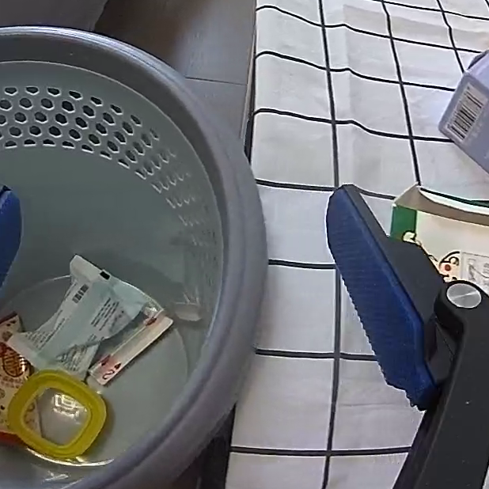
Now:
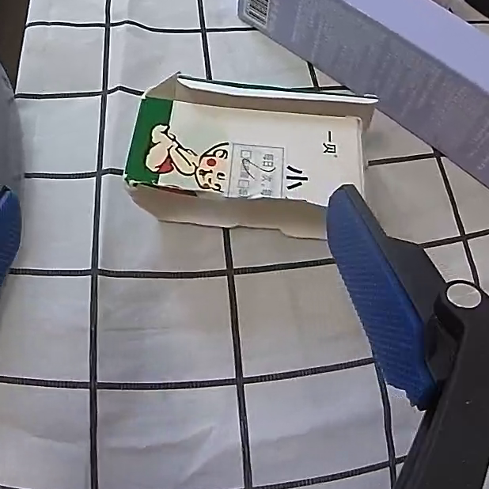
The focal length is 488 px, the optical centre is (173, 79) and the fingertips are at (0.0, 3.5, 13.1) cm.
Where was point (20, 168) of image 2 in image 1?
[268, 256]
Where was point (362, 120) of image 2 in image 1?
out of view
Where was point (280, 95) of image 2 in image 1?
out of view
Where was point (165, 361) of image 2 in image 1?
[382, 431]
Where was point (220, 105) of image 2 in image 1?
[452, 218]
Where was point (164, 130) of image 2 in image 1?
[412, 237]
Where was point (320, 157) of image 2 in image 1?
out of view
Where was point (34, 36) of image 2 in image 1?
[266, 122]
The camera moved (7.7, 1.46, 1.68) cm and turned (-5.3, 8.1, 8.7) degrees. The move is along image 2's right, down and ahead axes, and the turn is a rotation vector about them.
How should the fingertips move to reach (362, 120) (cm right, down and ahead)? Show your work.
Same point in image 1: out of view, so can't triangulate
Estimated depth ≈ 16.4 cm
Right of the camera ≈ 6.7 cm
Down from the camera ≈ 1.4 cm
Offset = (right, down, depth) - fingertips = (6.7, 1.4, 16.4) - (0.0, 3.5, 13.1) = (6.7, -2.1, 3.3) cm
Would the fingertips close on that exact spot? no
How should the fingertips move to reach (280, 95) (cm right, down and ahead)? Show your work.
Same point in image 1: out of view, so can't triangulate
Estimated depth ≈ 16.7 cm
Right of the camera = (x - centre x) * depth / focal length = (280 - 173) * 16.7 / 488 = 3.7 cm
Down from the camera = (y - centre y) * depth / focal length = (95 - 79) * 16.7 / 488 = 0.5 cm
Offset = (right, down, depth) - fingertips = (3.7, 0.5, 16.7) - (0.0, 3.5, 13.1) = (3.7, -3.0, 3.6) cm
Would the fingertips close on that exact spot? no
